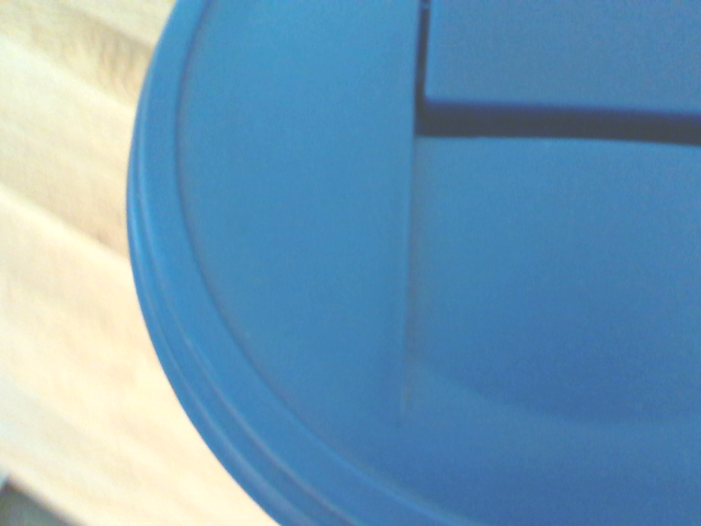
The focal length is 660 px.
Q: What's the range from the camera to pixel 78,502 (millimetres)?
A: 396 mm
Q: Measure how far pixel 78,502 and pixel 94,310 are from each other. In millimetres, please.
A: 116 mm
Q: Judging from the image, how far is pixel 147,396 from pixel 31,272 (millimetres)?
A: 116 mm
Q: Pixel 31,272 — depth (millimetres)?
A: 439 mm
